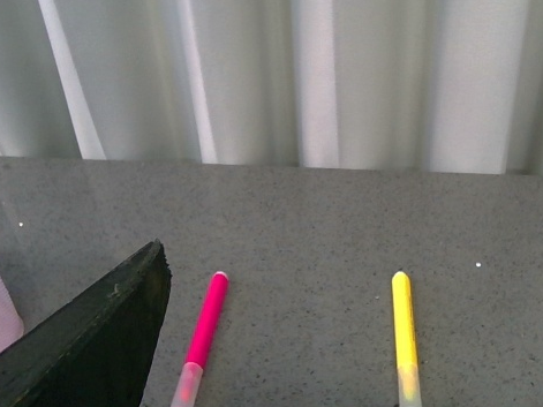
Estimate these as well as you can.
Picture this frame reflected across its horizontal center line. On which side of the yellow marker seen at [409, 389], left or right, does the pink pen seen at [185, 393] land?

Left.

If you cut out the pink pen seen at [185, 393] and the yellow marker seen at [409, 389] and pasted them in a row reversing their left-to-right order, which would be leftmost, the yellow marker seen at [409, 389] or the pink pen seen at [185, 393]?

The yellow marker.

